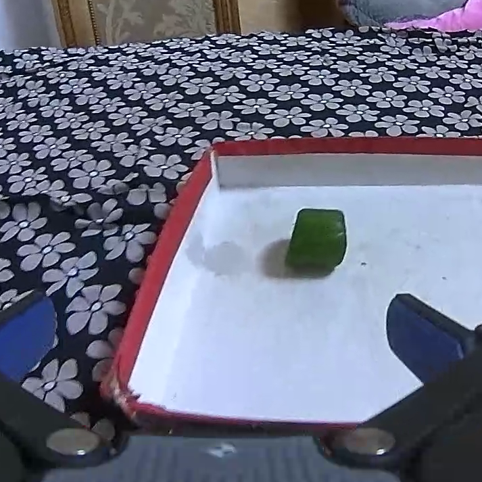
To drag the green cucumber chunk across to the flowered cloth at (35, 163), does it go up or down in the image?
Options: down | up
up
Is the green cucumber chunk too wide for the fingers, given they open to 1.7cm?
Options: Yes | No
Yes
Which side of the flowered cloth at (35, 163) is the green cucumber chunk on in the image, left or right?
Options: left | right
right
